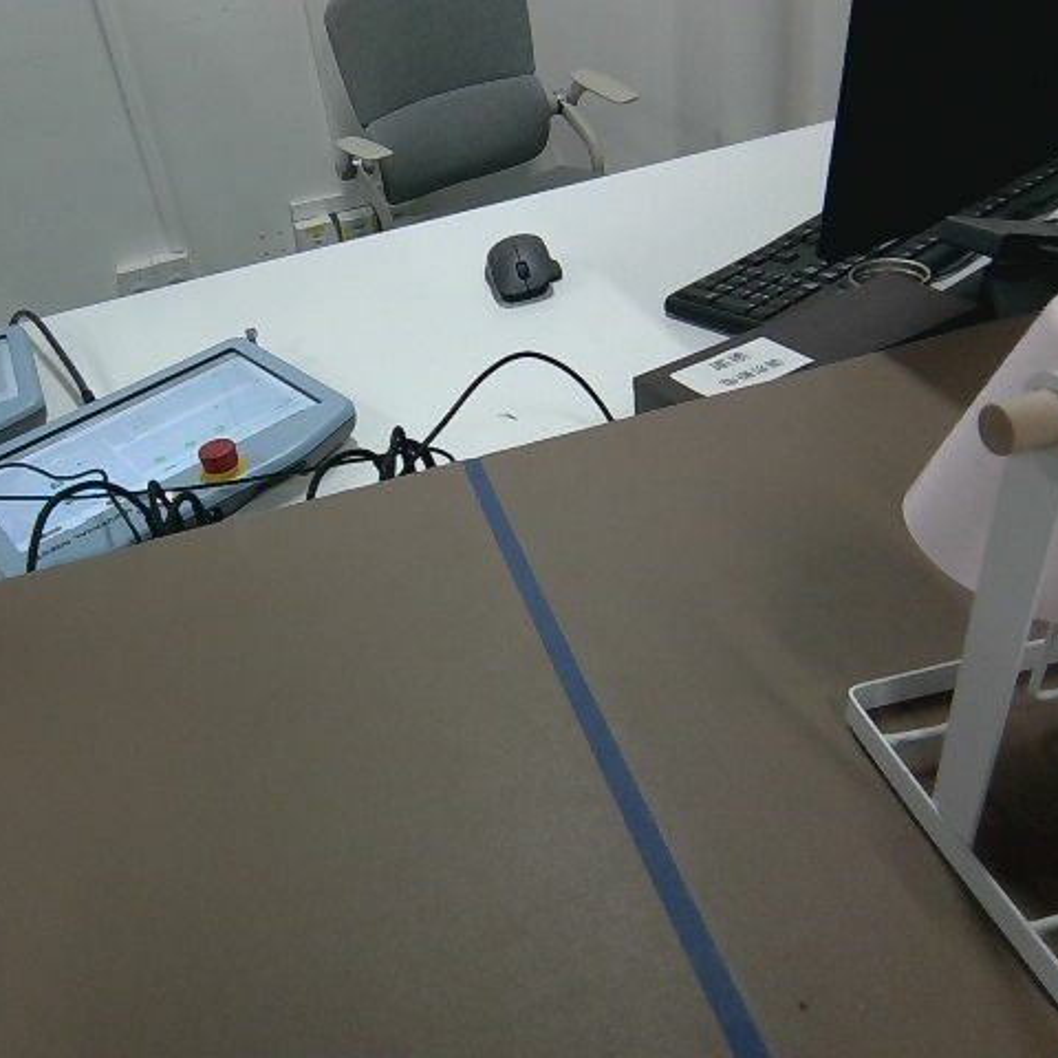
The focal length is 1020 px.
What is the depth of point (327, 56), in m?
2.236
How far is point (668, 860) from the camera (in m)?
0.354
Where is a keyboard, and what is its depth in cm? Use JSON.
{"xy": [741, 296], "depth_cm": 87.2}
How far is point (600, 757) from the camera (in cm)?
39.6
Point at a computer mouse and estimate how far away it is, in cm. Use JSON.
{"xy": [521, 270], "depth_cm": 98.4}
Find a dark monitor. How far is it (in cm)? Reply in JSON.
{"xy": [962, 89], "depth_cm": 60.2}
